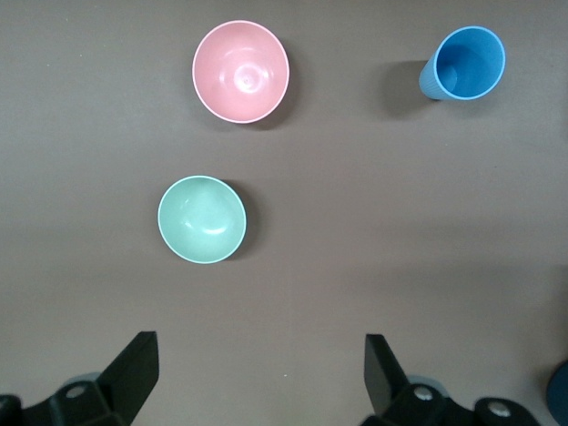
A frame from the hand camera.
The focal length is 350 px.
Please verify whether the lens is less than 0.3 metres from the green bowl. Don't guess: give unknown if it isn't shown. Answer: no
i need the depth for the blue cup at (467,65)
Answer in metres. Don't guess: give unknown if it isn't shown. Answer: 0.479
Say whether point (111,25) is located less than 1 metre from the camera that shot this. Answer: yes
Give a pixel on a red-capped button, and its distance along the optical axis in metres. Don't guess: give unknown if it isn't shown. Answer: unknown
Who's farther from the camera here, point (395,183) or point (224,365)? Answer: point (224,365)
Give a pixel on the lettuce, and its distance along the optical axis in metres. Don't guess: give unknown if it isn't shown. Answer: unknown
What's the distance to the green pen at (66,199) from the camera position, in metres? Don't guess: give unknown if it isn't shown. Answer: unknown
